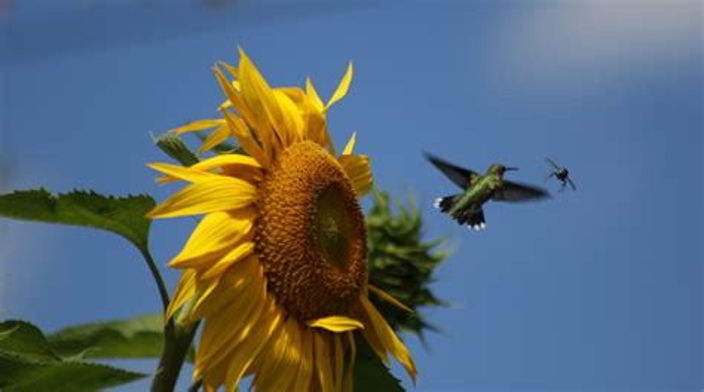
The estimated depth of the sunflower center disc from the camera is 1.31 m.
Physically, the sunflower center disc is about 0.15 m in length.
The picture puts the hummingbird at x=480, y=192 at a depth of 1.35 m.
